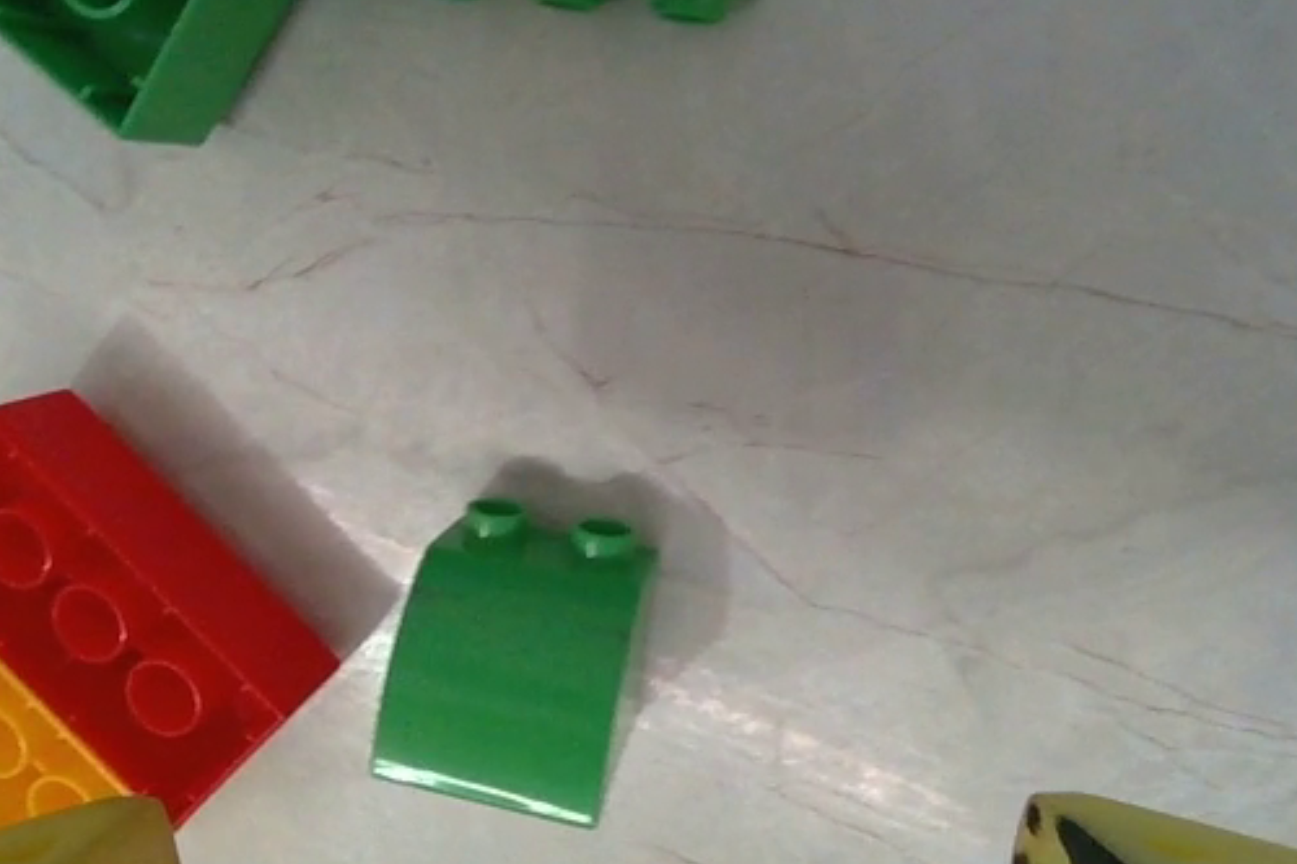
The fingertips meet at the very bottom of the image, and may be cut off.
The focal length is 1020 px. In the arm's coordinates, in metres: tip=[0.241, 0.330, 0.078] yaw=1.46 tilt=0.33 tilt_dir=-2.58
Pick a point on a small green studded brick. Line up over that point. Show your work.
Small green studded brick: at (512, 675)
Where the gripper would land: (679, 611)
Gap right in the image ≈ -0.018 m
Gap up in the image ≈ 0.000 m
Image right, in the arm's axes = (cos(yaw), sin(yaw)) = (cos(1.46), sin(1.46)) = (0.111, 0.994)
Image up, in the arm's axes = (-sin(yaw), cos(yaw)) = (-0.994, 0.111)
Move = gap right × image right + gap up × image up = -0.018 × (0.111, 0.994) + 0.000 × (-0.994, 0.111) = (-0.002, -0.018) m
New position = tip + move = (0.241, 0.330) + (-0.002, -0.018) = (0.239, 0.312) m
Length of the move = √((-0.002)² + (-0.018)²) = 0.018 m
Already lined up (within 0.02 m)? 0.018 < 0.02, so yes
